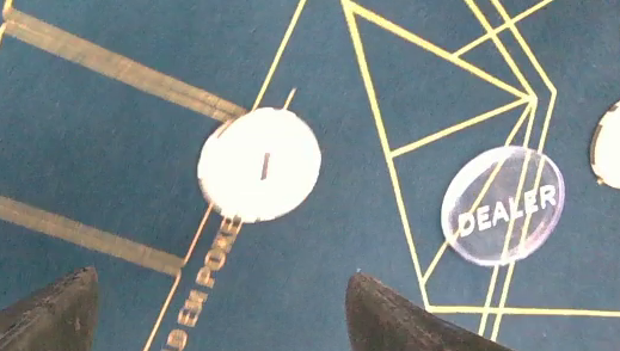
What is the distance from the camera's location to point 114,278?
203mm

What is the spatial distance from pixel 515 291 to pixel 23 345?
0.238 meters

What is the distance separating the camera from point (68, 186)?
189 mm

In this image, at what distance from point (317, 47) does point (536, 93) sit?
3.99 inches

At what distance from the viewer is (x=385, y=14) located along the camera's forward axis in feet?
0.699

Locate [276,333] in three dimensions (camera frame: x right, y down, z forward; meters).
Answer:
(-0.016, 0.073, 0.233)

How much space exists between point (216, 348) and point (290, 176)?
8.5cm

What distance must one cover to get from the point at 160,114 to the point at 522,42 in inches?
5.99

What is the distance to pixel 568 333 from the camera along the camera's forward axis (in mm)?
285

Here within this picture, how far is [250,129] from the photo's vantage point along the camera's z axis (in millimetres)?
206

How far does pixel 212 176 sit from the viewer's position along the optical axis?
0.206 metres

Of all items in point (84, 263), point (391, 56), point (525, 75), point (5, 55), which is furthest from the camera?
point (525, 75)

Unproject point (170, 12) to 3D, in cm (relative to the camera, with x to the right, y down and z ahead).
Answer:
(-5.1, -5.9, 18.7)

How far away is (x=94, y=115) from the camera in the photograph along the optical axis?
0.612 ft

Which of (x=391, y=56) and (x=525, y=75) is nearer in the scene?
(x=391, y=56)

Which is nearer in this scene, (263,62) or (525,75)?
(263,62)

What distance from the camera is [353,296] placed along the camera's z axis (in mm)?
142

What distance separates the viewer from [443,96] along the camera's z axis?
0.230 m

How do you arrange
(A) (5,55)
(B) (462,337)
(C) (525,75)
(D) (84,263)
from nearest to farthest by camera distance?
(B) (462,337) < (A) (5,55) < (D) (84,263) < (C) (525,75)

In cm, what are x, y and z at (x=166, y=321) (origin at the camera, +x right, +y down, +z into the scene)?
(-6.2, 6.4, 21.5)

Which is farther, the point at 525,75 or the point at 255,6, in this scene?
the point at 525,75

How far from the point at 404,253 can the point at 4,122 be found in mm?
177

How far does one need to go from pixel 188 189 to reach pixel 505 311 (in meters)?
0.171
